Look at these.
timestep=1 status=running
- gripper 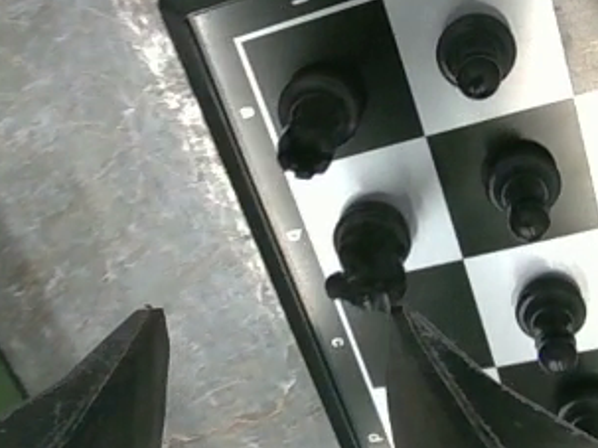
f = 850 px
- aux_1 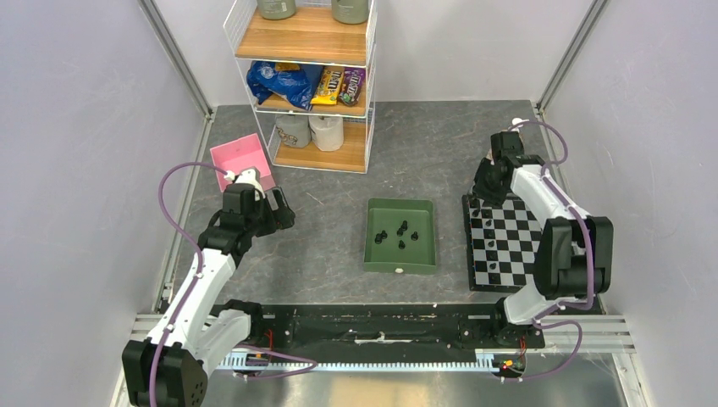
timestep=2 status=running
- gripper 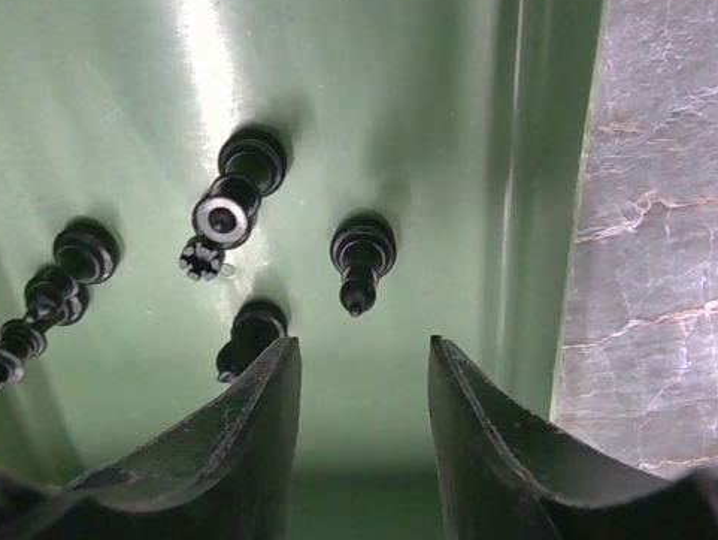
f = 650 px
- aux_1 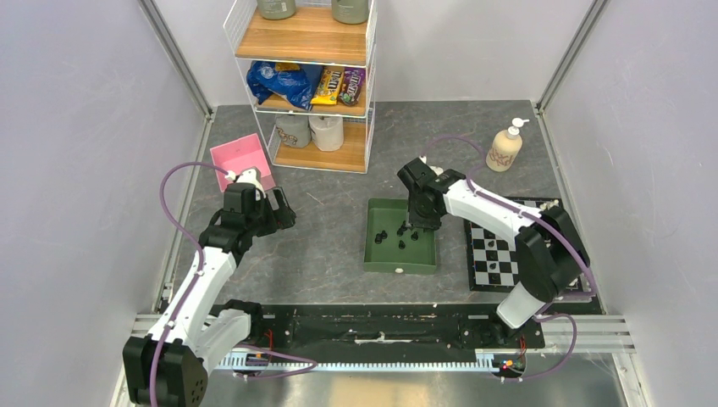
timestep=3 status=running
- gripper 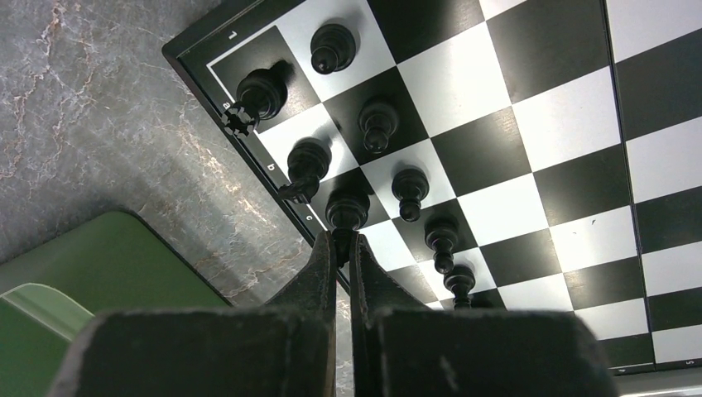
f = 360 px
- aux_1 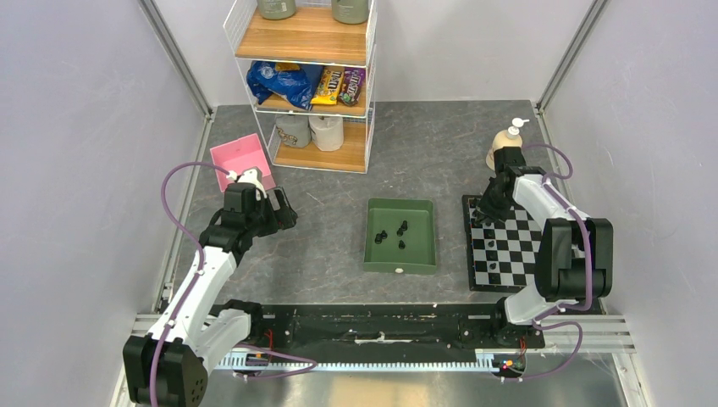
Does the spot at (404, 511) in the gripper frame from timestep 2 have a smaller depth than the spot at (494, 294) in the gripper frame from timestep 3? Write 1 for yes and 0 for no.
0
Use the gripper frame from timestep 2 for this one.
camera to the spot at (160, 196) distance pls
7.5 inches.
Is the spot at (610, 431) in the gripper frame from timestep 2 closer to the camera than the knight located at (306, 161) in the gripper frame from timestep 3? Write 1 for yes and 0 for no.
0
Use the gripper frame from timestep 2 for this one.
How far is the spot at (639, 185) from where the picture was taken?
7.0 inches.
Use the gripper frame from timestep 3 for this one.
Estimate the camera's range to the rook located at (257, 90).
5.1 inches.
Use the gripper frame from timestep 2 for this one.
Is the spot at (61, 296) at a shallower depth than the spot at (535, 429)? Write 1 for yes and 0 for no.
0
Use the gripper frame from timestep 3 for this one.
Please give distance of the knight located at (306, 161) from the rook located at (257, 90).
1.3 inches.
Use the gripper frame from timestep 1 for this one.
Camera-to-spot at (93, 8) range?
7.9 inches.
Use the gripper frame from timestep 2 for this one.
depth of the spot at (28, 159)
7.4 inches.
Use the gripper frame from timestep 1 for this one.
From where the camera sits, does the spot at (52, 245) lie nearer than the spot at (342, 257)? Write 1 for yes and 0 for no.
0
